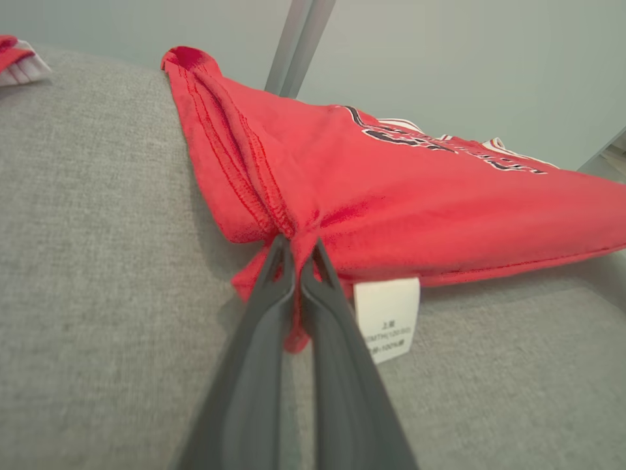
more distant: the point at x=236, y=177 or the point at x=488, y=241: The point at x=488, y=241
more distant: the point at x=188, y=390 or the white label at x=387, y=317: The white label at x=387, y=317
the point at x=403, y=309 distance to camera: 123mm
the point at x=219, y=266 camera depth: 119mm
distance camera to the point at x=420, y=332: 139mm
the point at x=424, y=343 camera range: 136mm
